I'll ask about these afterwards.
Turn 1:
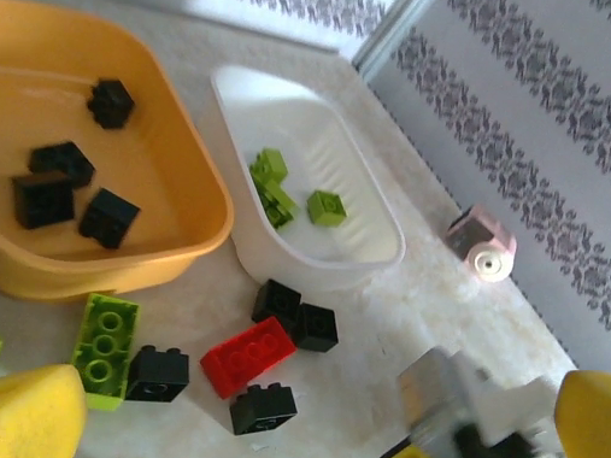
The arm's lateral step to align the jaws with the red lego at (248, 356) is 4.9 cm left.
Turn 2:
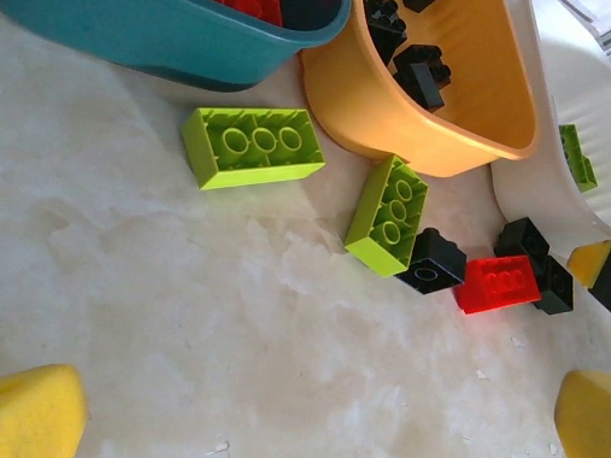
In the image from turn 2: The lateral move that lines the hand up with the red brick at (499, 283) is 11.5 cm right.
